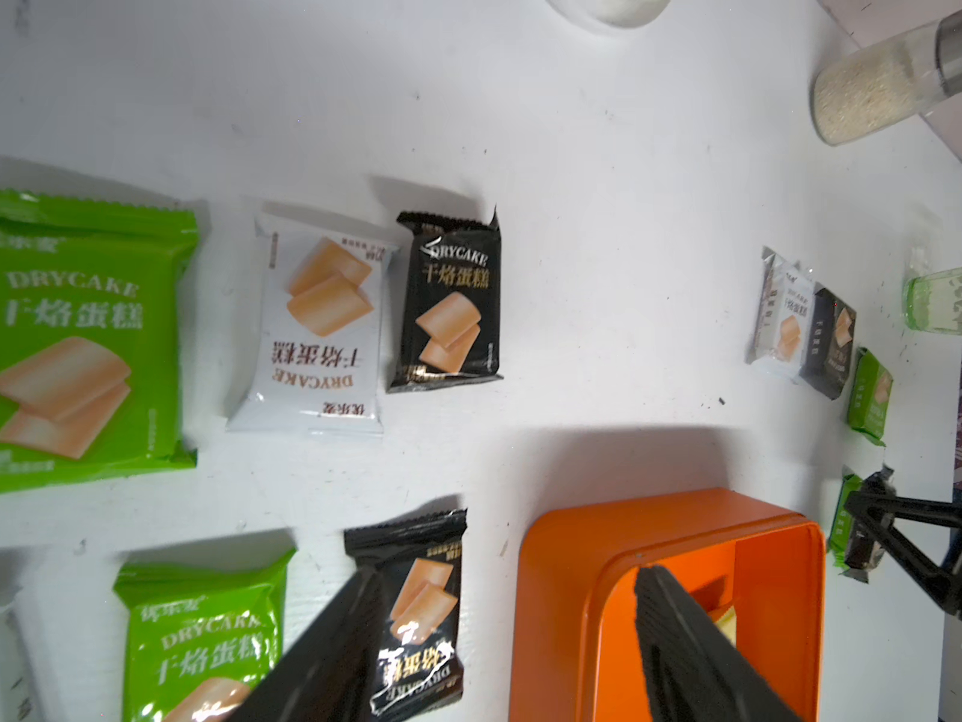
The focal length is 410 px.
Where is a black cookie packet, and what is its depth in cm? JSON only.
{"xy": [826, 367], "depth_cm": 33.7}
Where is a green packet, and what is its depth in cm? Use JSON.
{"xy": [72, 379], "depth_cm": 11.9}
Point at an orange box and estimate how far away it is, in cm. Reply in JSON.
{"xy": [745, 565], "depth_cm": 28.9}
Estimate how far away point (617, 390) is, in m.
0.243
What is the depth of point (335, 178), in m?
0.167
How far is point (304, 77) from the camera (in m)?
0.161
